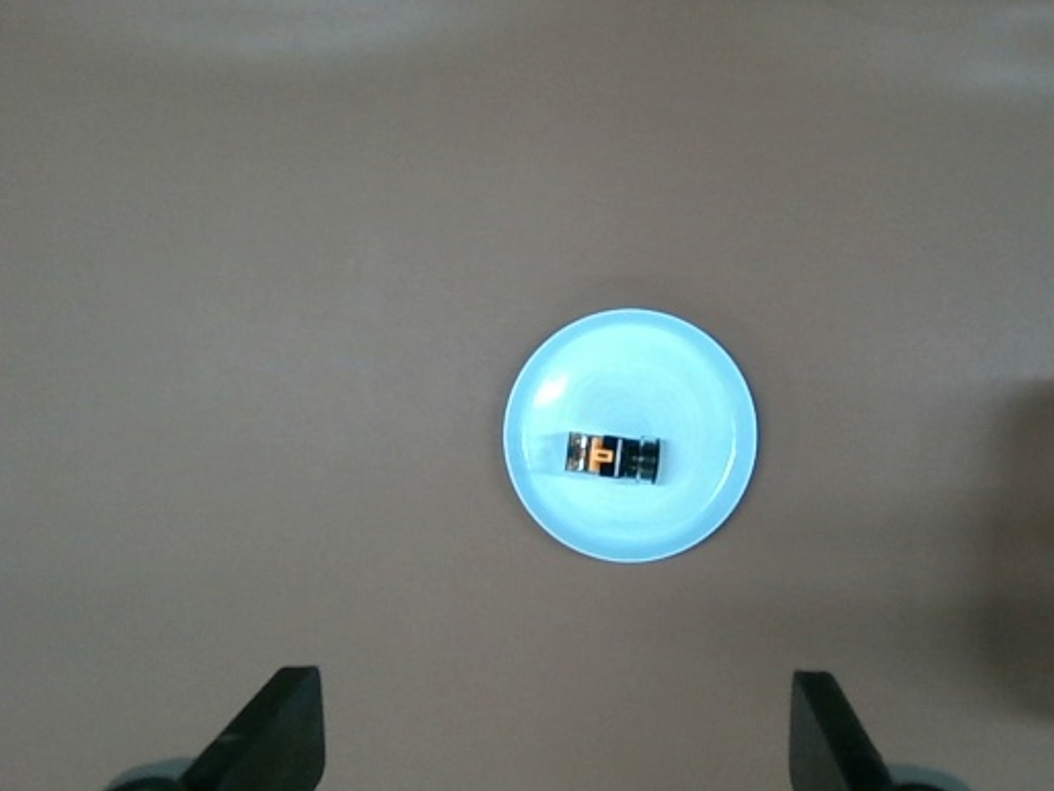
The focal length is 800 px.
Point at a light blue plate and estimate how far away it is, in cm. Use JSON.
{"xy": [625, 372], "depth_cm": 60.1}
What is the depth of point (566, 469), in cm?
60.1
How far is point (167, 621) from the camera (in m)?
0.614
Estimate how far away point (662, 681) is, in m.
0.602
